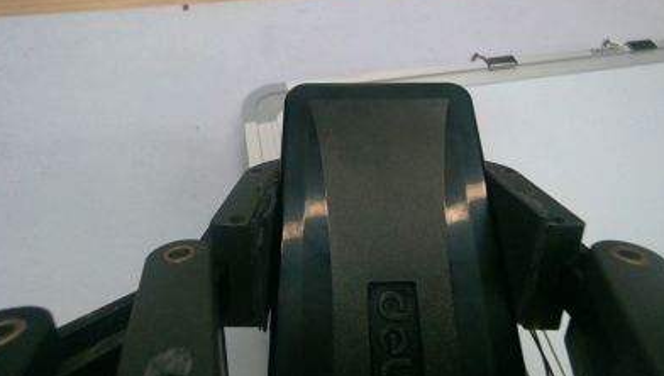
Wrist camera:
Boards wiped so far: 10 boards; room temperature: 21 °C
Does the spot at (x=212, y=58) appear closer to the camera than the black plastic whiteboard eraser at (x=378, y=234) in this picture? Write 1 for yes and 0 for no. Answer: 0
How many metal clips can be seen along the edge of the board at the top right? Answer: Two
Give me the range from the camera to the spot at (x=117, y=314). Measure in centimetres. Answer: 6.4 cm
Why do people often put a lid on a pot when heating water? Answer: A lid traps heat and steam, so the water boils sooner.
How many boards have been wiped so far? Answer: 10 boards
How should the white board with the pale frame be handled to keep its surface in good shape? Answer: Lift it by its frame and keep hard or sharp things off the white surface.
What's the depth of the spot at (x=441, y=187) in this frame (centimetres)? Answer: 8.0 cm
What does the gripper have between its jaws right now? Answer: A black plastic object with rounded corners
